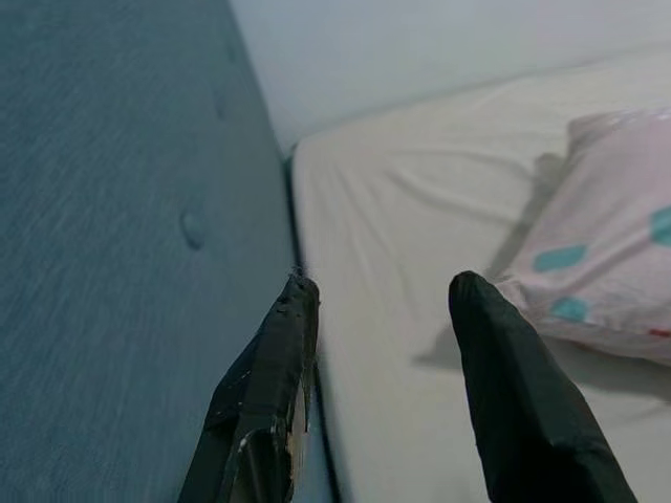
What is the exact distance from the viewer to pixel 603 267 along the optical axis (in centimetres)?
36.5

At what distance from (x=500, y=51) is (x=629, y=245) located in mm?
678

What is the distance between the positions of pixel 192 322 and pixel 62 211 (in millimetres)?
93

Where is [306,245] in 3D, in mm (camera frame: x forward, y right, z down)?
(690, -55, -10)

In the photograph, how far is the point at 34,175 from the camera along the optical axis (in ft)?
0.425

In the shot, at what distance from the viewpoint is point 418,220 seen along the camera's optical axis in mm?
673

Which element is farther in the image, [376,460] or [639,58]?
[639,58]

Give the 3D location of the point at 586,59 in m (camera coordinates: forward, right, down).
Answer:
(0.931, 0.538, -0.423)

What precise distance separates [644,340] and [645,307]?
0.032 m

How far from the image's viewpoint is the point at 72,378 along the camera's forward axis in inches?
4.92

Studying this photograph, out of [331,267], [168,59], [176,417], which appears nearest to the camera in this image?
[176,417]

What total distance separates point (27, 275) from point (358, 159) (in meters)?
0.744

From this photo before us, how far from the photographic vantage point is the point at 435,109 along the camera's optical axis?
0.892 meters

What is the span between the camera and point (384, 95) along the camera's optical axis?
904mm

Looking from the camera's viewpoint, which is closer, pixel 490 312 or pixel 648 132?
pixel 490 312

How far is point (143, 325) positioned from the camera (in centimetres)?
17.0

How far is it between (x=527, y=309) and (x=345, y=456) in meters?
0.234

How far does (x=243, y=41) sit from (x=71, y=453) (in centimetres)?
84.5

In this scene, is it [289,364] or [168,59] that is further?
[168,59]

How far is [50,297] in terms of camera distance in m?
0.124

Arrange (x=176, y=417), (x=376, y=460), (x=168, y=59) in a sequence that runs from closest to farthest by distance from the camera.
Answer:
1. (x=176, y=417)
2. (x=168, y=59)
3. (x=376, y=460)

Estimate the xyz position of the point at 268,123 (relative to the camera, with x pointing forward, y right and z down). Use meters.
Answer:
(0.851, -0.143, -0.257)

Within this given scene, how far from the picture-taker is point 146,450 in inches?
5.95
